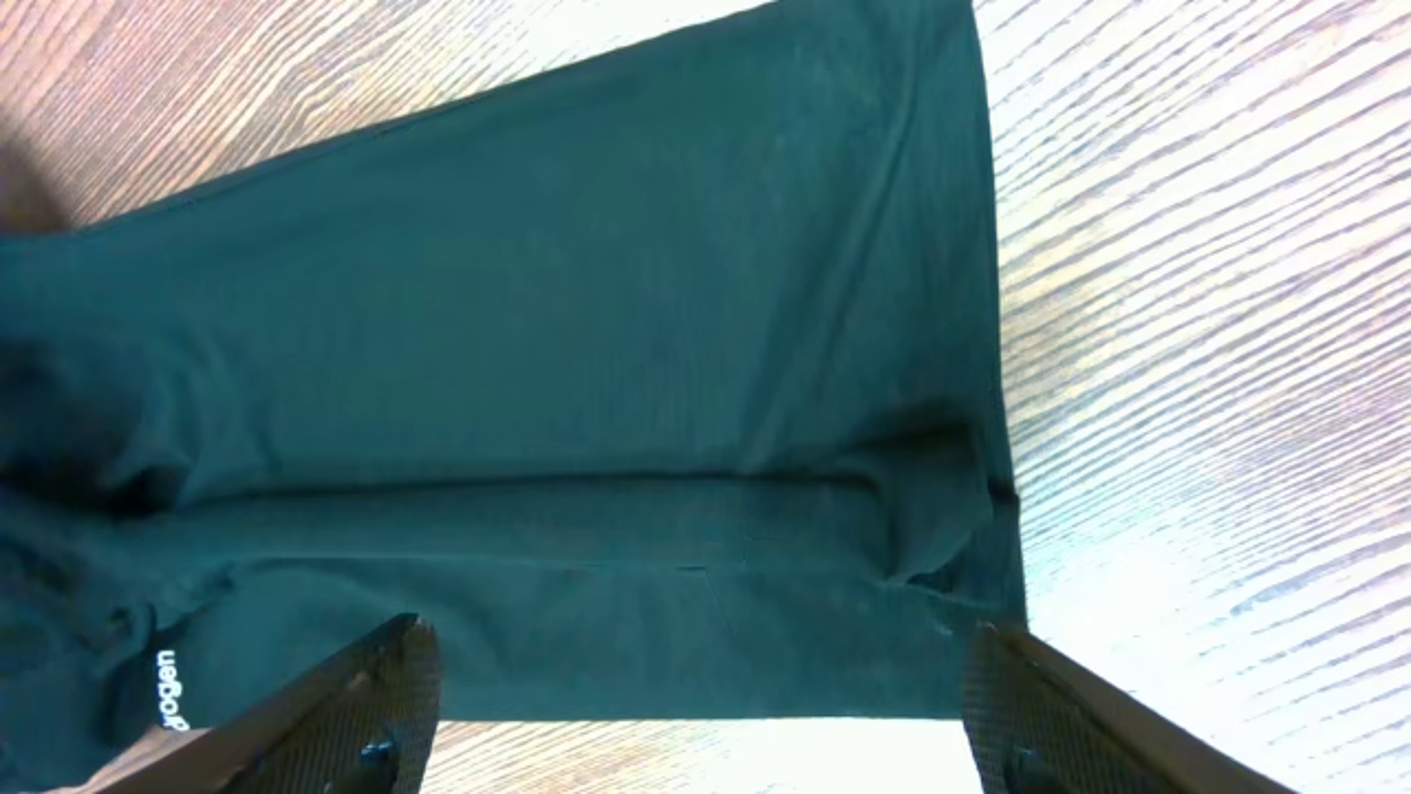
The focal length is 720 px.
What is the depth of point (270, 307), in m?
0.339
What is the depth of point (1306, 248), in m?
0.241
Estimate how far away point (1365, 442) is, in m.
0.247
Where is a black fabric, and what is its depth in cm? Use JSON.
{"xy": [525, 373], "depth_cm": 31.6}
